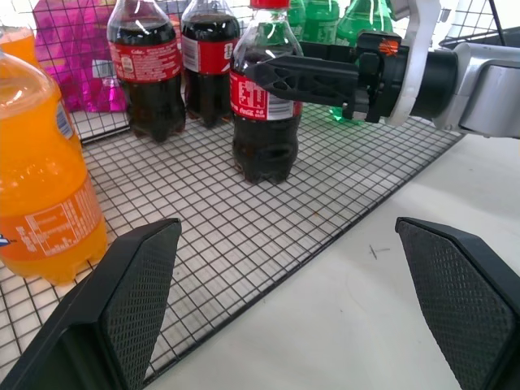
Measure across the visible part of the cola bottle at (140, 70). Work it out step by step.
True size ≈ 5.9 cm
Edge pixels: (118, 76), (180, 61)
Size in pixels = √((180 − 118)² + (76 − 61)²) = 64 px
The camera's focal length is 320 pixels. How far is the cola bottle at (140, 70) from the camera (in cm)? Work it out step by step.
Depth = focal length × true size ÷ size in pixels = 320 × 5.9 ÷ 64 = 29.5 cm
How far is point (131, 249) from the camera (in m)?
0.074
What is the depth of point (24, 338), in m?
0.187
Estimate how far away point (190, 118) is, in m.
0.372
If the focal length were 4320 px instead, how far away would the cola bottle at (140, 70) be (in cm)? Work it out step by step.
Depth = focal length × true size ÷ size in pixels = 4320 × 5.9 ÷ 64 = 398.2 cm
